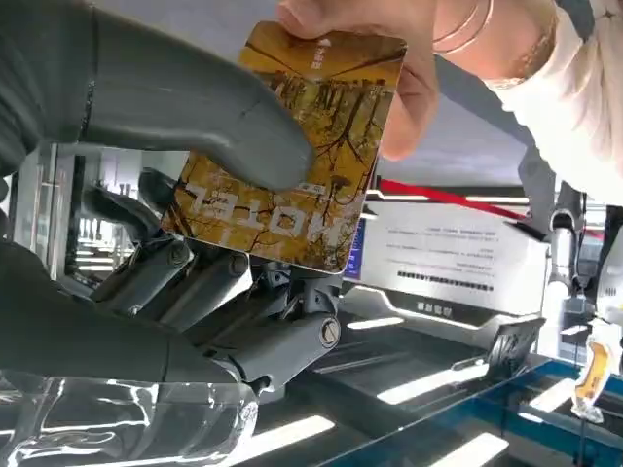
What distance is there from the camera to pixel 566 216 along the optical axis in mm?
1802

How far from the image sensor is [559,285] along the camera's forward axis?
1.818 metres

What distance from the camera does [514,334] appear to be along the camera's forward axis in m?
4.698

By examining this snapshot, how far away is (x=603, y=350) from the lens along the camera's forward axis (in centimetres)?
156.3

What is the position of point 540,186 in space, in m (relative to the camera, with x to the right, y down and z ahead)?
(1.649, -0.340, 3.068)

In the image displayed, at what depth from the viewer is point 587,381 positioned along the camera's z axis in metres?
1.557

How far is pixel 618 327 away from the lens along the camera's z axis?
5.397 ft

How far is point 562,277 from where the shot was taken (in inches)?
71.07

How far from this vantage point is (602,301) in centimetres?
164.2

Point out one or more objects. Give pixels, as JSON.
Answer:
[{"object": "yellow-brown hotel card", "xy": [344, 106]}]
